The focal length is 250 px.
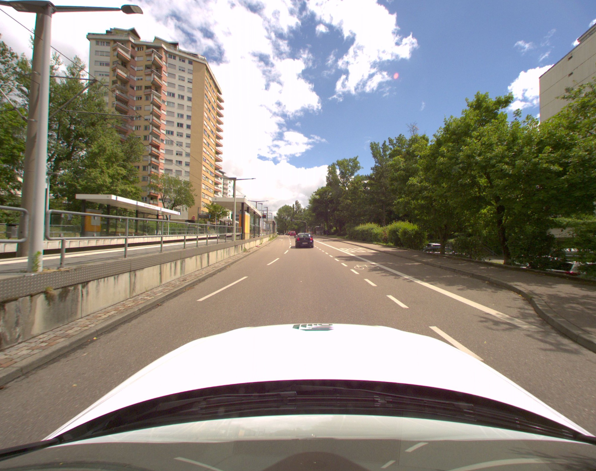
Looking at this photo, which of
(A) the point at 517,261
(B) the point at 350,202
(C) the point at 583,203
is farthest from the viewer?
(B) the point at 350,202

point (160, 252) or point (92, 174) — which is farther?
point (92, 174)

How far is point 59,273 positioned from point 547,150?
41.8 ft

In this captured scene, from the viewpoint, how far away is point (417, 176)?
13351mm

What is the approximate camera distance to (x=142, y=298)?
18.3 feet

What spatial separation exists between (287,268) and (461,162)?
806 centimetres

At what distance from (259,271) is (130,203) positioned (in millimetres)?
15485

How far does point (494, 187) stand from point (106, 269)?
36.1ft

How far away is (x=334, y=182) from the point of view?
5872 cm

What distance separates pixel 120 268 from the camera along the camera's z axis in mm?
5172

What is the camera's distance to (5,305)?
322 centimetres

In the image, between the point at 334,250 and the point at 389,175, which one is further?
the point at 334,250

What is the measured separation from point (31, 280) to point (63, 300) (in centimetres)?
61

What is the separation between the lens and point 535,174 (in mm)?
7784

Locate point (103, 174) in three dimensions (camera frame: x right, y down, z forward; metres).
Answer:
(-22.06, -6.82, 28.92)

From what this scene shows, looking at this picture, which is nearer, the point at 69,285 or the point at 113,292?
the point at 69,285

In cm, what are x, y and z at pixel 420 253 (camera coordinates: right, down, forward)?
(739, 110, 1441)

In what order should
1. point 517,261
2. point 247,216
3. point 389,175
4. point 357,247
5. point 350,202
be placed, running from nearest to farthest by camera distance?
point 517,261, point 389,175, point 247,216, point 357,247, point 350,202

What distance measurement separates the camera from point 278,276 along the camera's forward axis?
8549mm

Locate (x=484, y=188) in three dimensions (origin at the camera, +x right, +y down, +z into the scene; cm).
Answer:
(742, -183, 935)

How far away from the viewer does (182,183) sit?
62491 mm

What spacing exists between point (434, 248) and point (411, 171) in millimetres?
5352

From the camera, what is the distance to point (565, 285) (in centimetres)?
581
